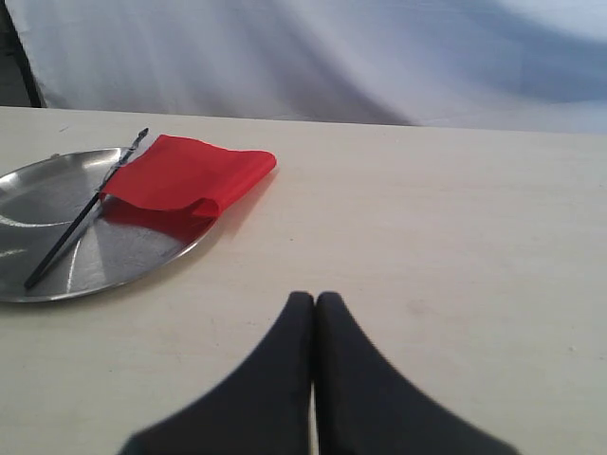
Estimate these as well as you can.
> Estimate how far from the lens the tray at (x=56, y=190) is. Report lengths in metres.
about 0.509 metres
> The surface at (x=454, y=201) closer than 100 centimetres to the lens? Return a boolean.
true
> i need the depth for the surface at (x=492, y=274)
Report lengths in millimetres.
about 400 millimetres
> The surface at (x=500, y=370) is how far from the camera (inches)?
about 12.5 inches
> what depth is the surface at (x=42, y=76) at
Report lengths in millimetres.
about 1175 millimetres
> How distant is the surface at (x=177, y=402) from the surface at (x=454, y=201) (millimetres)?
about 339 millimetres
